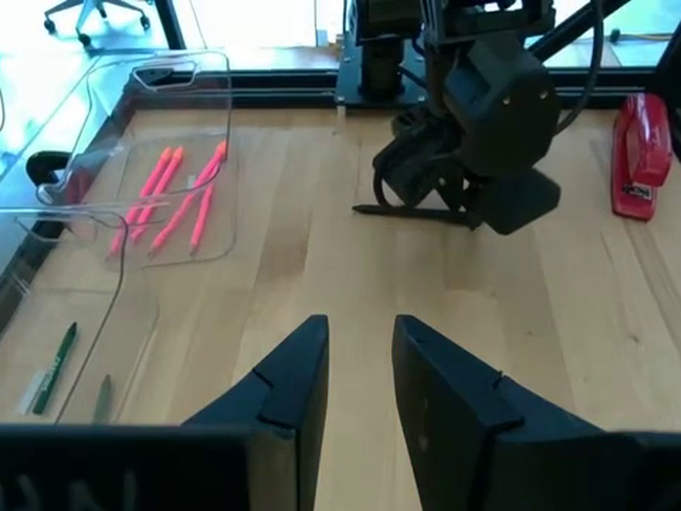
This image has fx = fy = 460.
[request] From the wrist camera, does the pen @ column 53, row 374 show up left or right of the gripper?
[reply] left
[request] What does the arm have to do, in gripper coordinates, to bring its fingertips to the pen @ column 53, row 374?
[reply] left: 25.2 cm, down: 18.1 cm, forward: 25.4 cm
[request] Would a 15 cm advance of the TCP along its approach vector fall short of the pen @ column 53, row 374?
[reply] yes
